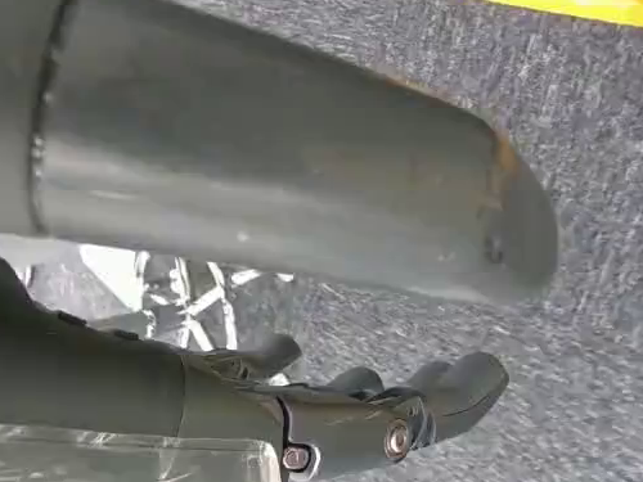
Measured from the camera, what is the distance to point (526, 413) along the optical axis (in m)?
0.658

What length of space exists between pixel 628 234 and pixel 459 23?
31.1cm

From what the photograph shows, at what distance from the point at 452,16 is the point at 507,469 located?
1.856 ft

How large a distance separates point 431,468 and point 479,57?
1.811 ft

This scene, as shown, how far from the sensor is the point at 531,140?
608 mm

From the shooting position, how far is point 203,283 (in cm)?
100.3

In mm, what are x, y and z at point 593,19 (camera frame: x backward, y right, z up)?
(-547, 278, 226)

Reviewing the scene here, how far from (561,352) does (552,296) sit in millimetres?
66

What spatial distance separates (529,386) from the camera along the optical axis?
652 millimetres

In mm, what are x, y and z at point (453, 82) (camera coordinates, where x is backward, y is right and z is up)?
(-667, 161, 193)

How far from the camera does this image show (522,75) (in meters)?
0.605

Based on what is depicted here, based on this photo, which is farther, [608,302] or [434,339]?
[434,339]

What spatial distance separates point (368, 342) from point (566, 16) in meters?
0.498

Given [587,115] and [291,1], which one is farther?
[291,1]

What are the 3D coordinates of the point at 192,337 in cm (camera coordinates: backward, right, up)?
(-101.9, -23.1, -17.4)

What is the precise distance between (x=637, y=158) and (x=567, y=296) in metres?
0.165

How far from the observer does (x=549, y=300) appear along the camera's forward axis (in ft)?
2.031

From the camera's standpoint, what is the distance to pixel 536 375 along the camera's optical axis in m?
0.643

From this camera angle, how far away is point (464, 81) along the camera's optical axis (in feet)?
2.151

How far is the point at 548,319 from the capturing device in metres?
0.623

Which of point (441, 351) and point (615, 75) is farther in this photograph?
point (441, 351)
